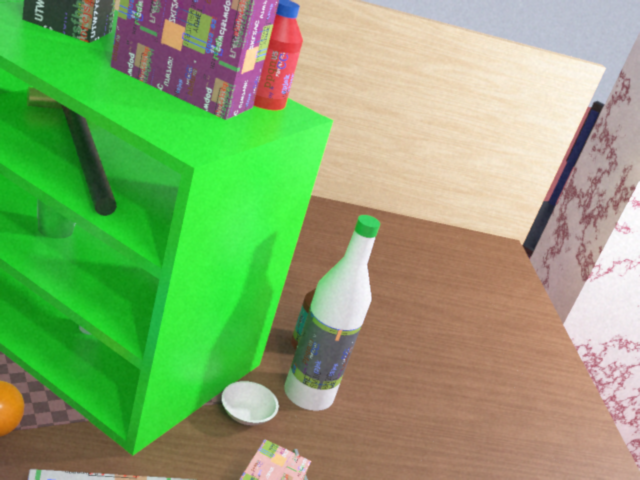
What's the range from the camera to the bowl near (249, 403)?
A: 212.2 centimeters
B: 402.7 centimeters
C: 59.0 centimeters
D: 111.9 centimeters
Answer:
D
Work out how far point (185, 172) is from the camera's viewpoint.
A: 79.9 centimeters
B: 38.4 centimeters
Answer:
A
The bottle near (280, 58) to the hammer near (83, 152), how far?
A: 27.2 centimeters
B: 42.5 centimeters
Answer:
A
